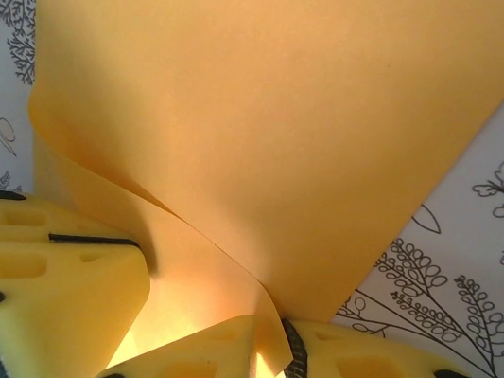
To center the thin bright orange paper sheet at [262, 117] on the gripper's axis, what sideways and vertical motion is required? Answer in inches. Answer in JSON. Positive means left and down.
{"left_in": 0.1, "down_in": -2.1}
At what distance from the camera does the thin bright orange paper sheet appear? Answer in inches. Answer in JSON.
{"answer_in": 2.8}
